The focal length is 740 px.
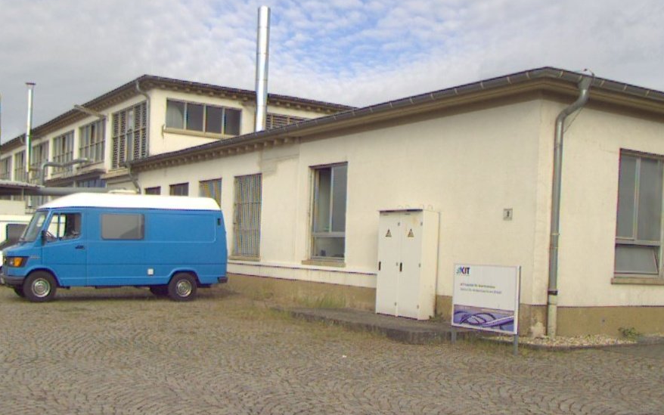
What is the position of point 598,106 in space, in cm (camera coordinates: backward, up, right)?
(-1378, 168, 464)

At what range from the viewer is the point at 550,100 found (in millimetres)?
13064

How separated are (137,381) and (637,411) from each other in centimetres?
494

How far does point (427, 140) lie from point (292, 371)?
7601 millimetres

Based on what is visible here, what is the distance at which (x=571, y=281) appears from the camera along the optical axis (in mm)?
13375

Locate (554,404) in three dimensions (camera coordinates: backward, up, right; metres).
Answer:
(-7.34, -1.84, 2.14)

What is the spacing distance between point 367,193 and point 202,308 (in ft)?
14.4

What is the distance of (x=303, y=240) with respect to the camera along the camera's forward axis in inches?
726

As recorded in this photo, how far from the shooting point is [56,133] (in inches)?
1558

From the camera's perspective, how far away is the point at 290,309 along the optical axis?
48.9 ft

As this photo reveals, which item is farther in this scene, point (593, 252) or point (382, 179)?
point (382, 179)

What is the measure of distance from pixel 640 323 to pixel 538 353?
4664 mm

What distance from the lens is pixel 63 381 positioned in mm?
7418

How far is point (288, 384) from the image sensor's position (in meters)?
7.76

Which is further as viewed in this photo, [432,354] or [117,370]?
[432,354]

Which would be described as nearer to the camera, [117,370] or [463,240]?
[117,370]

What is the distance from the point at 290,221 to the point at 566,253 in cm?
752

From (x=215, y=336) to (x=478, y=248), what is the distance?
17.0 ft

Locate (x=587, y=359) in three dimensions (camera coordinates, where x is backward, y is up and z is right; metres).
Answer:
(-10.44, -2.00, 3.46)

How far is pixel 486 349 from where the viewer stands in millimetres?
10954

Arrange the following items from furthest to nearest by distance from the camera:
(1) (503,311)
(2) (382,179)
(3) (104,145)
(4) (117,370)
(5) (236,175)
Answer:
(3) (104,145) → (5) (236,175) → (2) (382,179) → (1) (503,311) → (4) (117,370)

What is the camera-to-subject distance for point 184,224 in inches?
692

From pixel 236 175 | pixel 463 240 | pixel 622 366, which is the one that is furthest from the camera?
pixel 236 175
